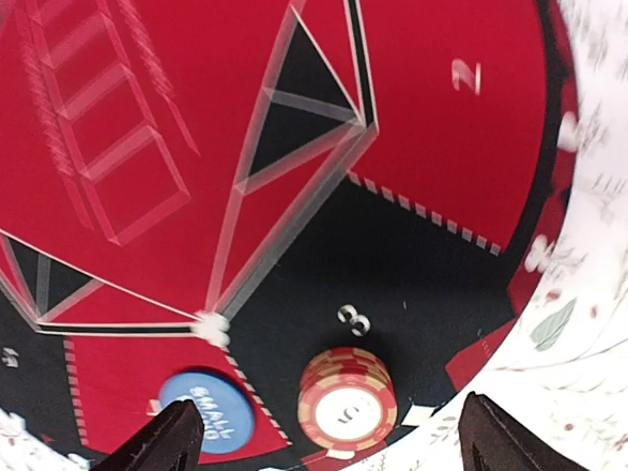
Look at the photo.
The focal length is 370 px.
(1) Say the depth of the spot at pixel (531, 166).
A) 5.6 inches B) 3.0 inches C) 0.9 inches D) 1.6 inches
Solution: A)
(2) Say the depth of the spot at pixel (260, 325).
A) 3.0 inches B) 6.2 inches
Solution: B)
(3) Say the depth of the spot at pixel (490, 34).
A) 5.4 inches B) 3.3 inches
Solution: A)
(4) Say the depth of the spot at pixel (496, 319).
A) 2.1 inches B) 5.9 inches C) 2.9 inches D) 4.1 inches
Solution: B)
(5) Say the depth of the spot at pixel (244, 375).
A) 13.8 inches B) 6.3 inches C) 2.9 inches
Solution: B)
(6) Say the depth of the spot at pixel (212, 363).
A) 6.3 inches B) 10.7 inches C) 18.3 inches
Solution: A)
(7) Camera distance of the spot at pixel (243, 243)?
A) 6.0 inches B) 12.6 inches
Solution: A)
